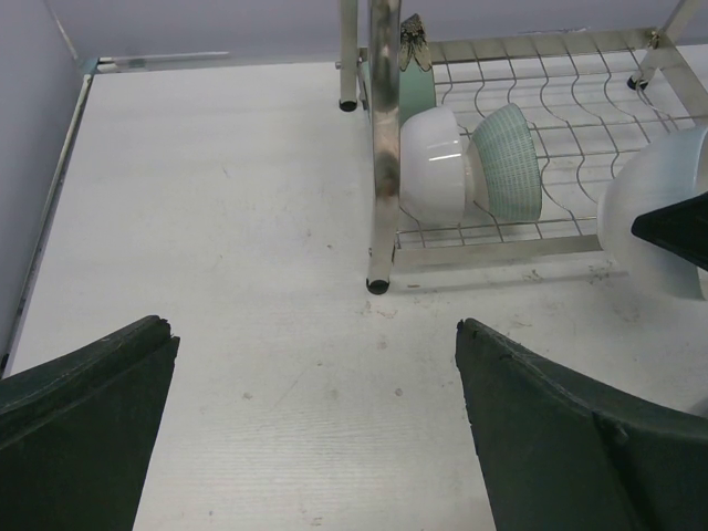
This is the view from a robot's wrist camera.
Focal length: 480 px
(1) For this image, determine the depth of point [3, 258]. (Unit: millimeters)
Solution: 490 millimeters.
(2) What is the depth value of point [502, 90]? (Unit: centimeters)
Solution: 63.9 centimeters.
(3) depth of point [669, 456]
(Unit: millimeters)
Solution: 56 millimeters.
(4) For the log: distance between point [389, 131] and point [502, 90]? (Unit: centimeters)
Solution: 37.1 centimeters.
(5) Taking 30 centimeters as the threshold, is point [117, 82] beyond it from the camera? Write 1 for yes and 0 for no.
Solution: 1
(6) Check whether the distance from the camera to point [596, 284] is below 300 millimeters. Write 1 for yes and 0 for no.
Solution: 0
